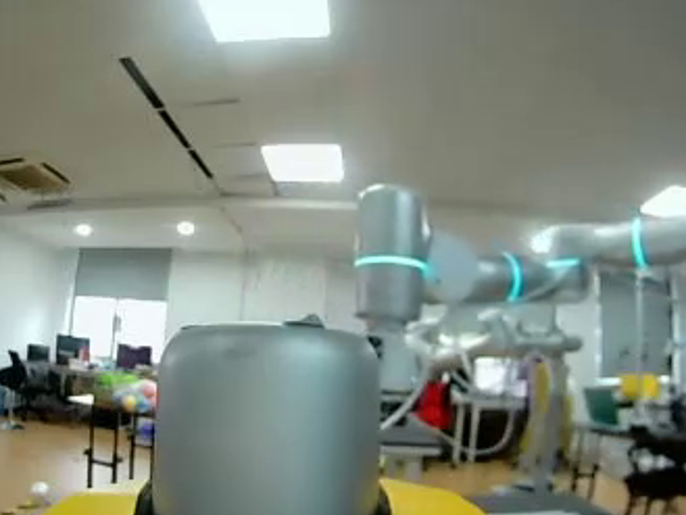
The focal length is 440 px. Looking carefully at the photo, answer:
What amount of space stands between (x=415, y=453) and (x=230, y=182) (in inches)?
121.36

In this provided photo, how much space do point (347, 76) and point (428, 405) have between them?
342.6 centimetres

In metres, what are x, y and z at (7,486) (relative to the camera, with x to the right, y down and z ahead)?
(-2.130, 1.479, 1.955)

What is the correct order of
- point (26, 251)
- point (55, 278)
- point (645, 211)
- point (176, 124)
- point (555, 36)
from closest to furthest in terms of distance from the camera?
point (555, 36), point (176, 124), point (645, 211), point (26, 251), point (55, 278)

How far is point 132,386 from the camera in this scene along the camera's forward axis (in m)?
2.021

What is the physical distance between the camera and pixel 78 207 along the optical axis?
163.70 inches

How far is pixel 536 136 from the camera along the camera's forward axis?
9.800 ft

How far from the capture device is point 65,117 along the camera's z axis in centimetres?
264.3

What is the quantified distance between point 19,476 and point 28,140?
266.2 centimetres

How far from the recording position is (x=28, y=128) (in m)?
2.671

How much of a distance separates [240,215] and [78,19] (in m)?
2.902

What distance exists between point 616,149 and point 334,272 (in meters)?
3.622

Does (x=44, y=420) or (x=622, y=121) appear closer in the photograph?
(x=622, y=121)

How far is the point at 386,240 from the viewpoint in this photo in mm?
602

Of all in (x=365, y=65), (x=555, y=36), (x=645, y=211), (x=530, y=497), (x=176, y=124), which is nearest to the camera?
(x=530, y=497)

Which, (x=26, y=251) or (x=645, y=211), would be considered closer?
(x=645, y=211)

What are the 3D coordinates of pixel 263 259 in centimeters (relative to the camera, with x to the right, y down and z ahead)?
(-101.0, 2.4, 559.9)

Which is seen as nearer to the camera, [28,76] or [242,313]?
[28,76]

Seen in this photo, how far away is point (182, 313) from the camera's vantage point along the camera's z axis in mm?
5464

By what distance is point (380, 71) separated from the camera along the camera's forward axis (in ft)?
8.009

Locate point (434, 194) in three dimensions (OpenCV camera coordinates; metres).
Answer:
(0.883, -0.599, 4.142)

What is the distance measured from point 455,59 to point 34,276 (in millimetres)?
5798

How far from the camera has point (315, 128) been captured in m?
3.070
